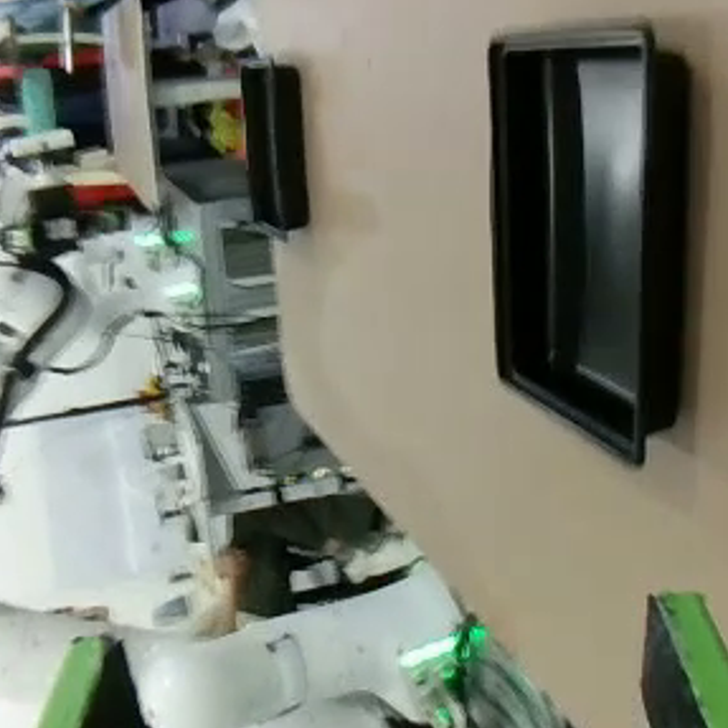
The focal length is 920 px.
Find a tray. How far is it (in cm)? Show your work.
Pixel: (589, 105)
Edges: (587, 29), (598, 443)
Apparent span = √((598 − 587)² + (443 − 29)²) = 414 px
Real span ≈ 19.5 cm
Distance = focal length × real span / apparent span = 920 × 19.5 / 414 = 43.3 cm
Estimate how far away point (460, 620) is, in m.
1.09
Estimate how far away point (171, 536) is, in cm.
274.4
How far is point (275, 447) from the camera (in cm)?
339.5
